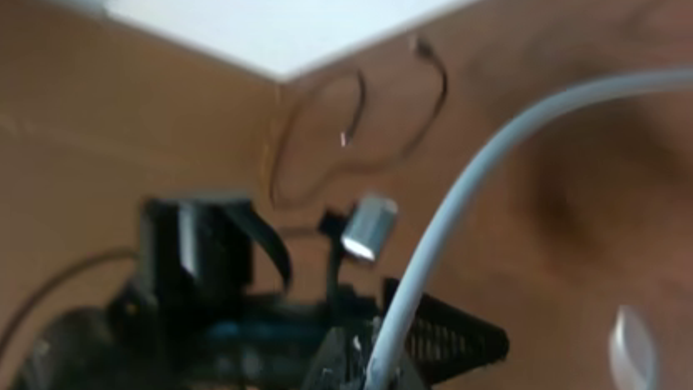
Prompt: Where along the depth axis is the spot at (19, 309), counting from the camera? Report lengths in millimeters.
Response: 834 millimetres

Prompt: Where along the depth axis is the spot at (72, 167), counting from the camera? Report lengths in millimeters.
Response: 882 millimetres

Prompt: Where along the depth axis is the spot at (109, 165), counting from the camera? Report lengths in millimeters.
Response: 915 millimetres

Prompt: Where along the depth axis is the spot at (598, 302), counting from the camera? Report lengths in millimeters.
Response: 476 millimetres

